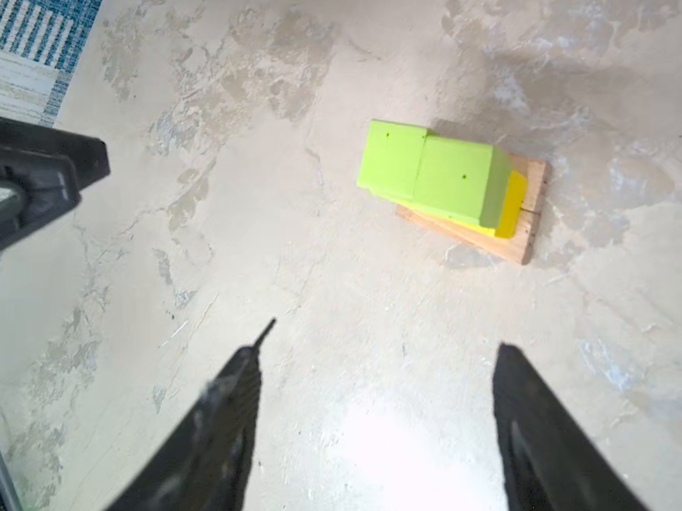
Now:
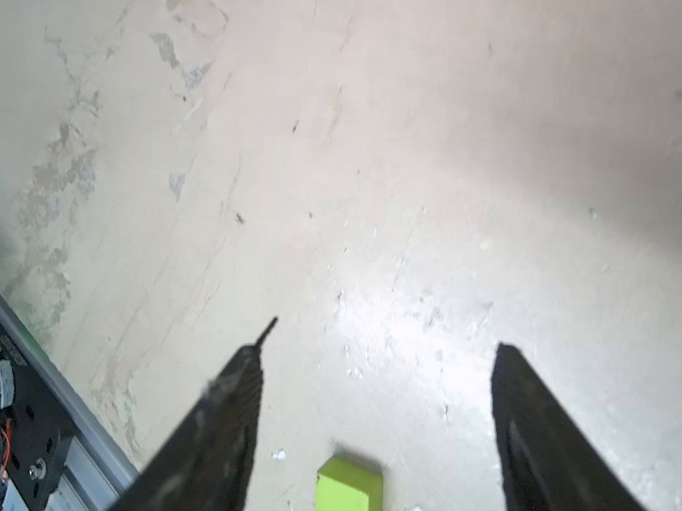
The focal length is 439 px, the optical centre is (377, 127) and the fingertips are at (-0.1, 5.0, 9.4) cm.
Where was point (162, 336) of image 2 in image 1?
out of view
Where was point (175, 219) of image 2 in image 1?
[154, 429]
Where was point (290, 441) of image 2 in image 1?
out of view
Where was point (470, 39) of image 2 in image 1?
[389, 335]
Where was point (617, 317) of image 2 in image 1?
out of view
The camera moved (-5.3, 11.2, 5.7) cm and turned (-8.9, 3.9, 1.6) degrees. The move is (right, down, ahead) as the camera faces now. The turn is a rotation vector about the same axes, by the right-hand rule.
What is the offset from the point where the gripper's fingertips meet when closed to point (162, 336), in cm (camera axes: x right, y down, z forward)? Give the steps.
In image 1: out of view, so can't triangulate
Estimated depth ~ 29.4 cm
Right of the camera ~ -14.4 cm
Down from the camera ~ 13.2 cm
From the fingertips = (right, down, depth) - fingertips = (-14.4, 13.2, 29.4) - (-0.1, 5.0, 9.4) = (-14.3, 8.2, 20.0) cm
If I closed now, would that point be between the fingertips? no
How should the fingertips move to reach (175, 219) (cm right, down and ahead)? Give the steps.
In image 1: (154, 429)
Lens distortion: small, but non-square pixels can throw off triangulation
Estimated depth ~ 29.9 cm
Right of the camera ~ -13.7 cm
Down from the camera ~ 5.9 cm
From the fingertips = (right, down, depth) - fingertips = (-13.7, 5.9, 29.9) - (-0.1, 5.0, 9.4) = (-13.6, 0.9, 20.5) cm
If I closed now, would that point be between the fingertips? no
